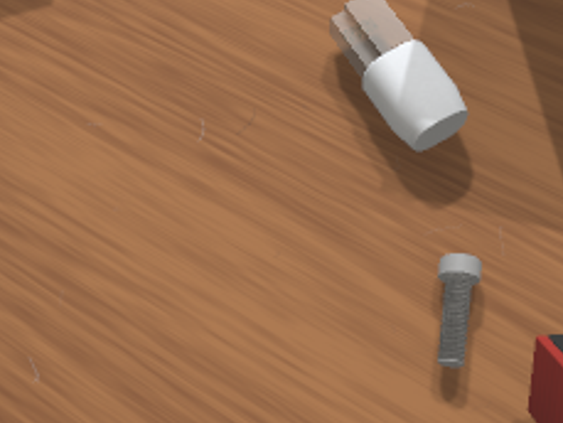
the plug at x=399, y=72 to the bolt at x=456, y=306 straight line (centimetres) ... 4.8
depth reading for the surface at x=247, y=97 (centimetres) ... 19.0
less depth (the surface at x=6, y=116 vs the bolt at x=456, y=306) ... bolt at x=456, y=306
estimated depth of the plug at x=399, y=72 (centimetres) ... 17.6
